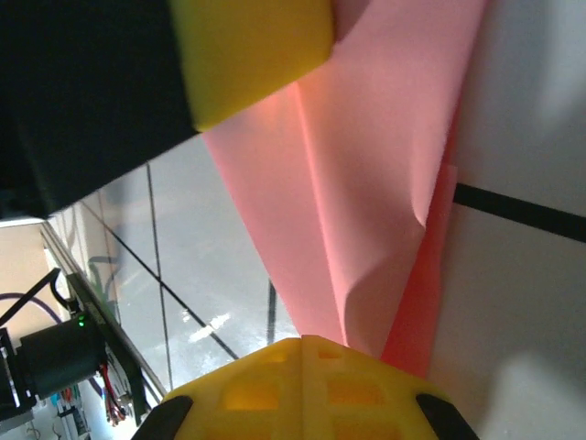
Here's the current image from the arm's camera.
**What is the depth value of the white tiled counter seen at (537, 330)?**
6.5 centimetres or so.

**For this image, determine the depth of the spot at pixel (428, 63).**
About 6.9 centimetres.

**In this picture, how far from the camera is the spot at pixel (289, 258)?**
It's 11.5 centimetres away.

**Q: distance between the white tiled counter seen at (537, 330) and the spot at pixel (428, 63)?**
approx 5.3 centimetres

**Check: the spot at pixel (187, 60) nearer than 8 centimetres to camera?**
yes

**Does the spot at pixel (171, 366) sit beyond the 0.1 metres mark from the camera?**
yes

